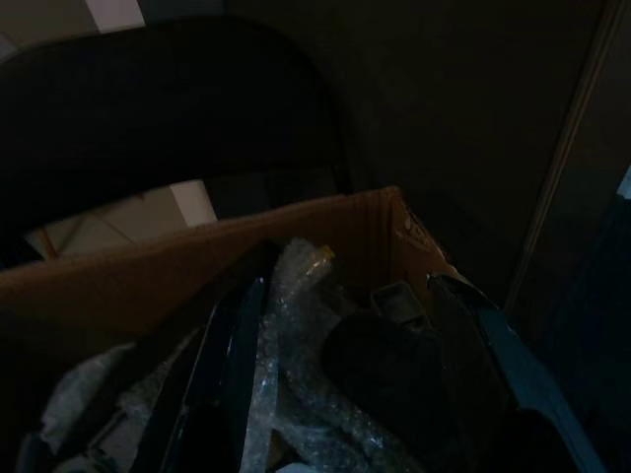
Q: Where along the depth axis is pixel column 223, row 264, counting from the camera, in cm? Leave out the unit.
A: 42.3
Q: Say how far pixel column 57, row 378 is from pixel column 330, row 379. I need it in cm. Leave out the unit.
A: 35.7
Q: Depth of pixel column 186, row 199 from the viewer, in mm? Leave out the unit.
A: 802
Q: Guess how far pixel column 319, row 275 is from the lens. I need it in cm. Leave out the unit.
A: 32.9
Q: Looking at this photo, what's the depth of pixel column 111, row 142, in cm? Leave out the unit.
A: 45.9
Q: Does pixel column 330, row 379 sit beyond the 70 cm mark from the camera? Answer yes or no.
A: no
